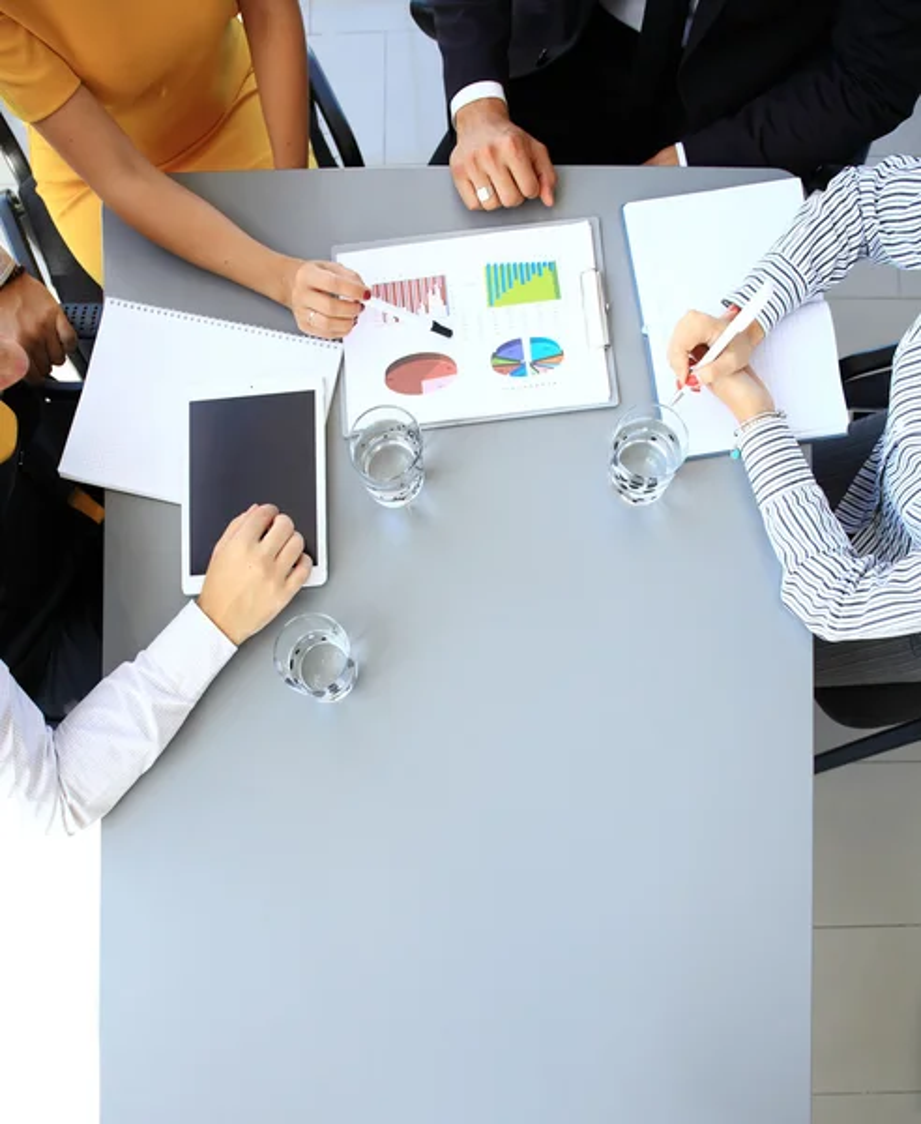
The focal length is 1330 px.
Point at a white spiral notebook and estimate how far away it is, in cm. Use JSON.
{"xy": [165, 384], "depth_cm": 150.9}
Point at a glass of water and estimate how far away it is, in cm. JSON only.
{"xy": [646, 452], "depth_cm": 146.7}
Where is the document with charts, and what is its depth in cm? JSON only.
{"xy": [485, 321], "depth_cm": 150.6}
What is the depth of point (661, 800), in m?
1.388
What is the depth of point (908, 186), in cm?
152.8
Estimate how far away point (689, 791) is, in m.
1.388
